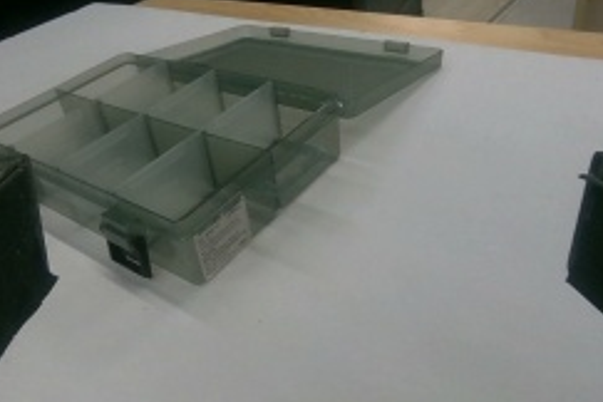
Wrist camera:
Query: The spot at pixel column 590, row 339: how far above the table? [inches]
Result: 0.0 inches
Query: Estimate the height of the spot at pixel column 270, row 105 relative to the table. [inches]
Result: 1.1 inches
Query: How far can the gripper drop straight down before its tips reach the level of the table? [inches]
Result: 4.3 inches
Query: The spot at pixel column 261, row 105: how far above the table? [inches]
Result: 1.2 inches
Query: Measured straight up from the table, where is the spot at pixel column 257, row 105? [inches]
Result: 1.3 inches
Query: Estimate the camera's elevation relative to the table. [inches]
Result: 7.0 inches
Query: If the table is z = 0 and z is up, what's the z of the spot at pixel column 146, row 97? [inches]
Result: 1.0 inches
